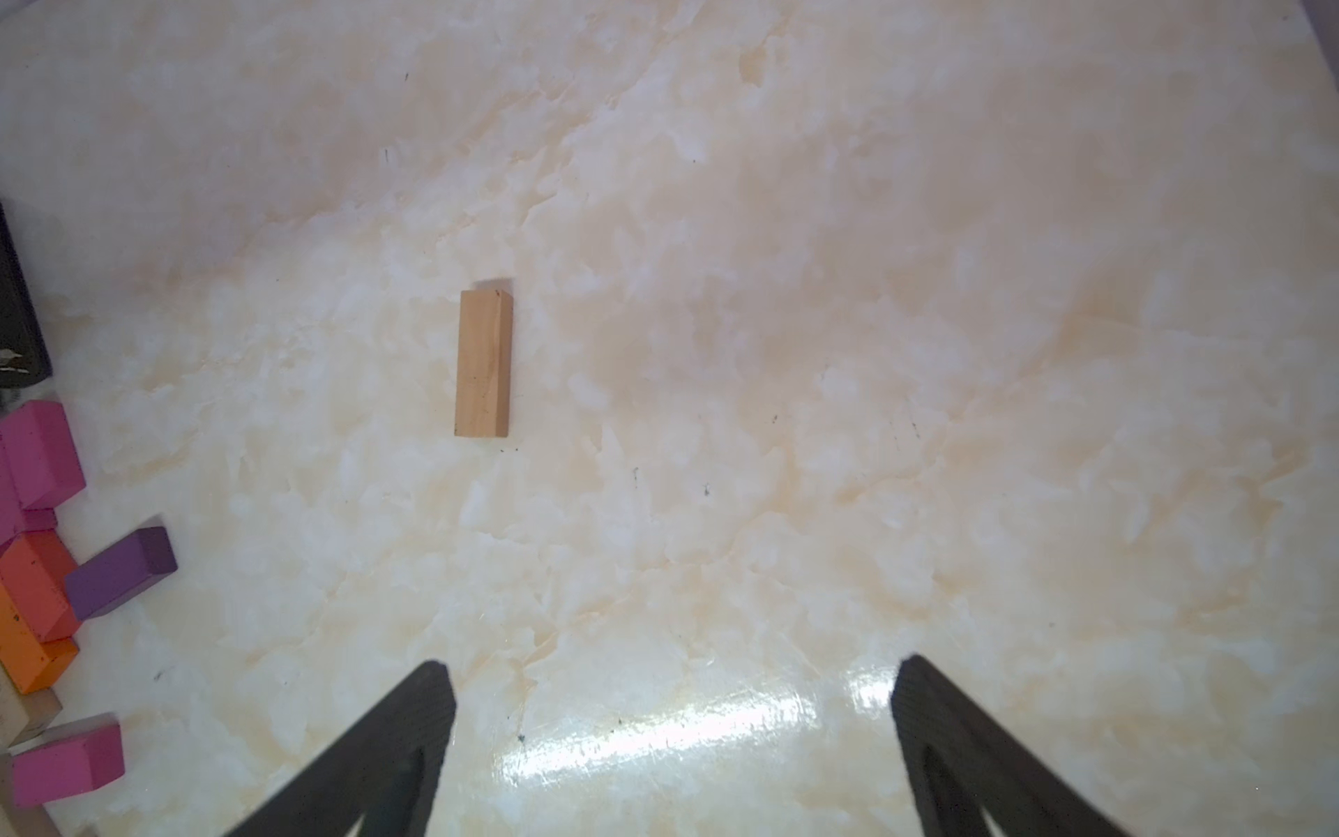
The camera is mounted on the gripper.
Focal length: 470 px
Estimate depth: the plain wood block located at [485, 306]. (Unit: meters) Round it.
0.26 meters
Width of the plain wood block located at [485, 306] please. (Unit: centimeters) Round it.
3 centimeters
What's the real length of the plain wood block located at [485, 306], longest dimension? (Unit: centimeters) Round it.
7 centimeters
